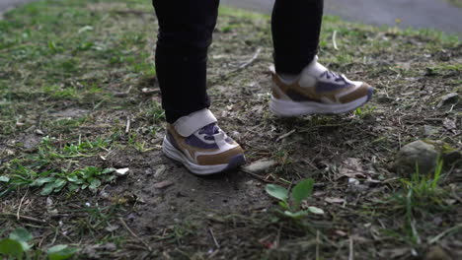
### Bigger object, the sneaker sole seen at (314, 106) or the dry stick seen at (134, 234)? answer pls
the sneaker sole

### Longest side of the sneaker seen at (317, 93) — how long?
approx. 160 millimetres

### What is the distance between the camera and the rock seen at (417, 158)?
approx. 882 millimetres

### I need to know which of the sneaker sole seen at (314, 106) and the dry stick seen at (134, 234) is farther from the camera.
the sneaker sole

### Give me the longest visible dimension of the small plant seen at (294, 198).
approx. 81 millimetres

### Judging by the image, how wide do you think the dry stick seen at (134, 234) is?
approx. 5 millimetres

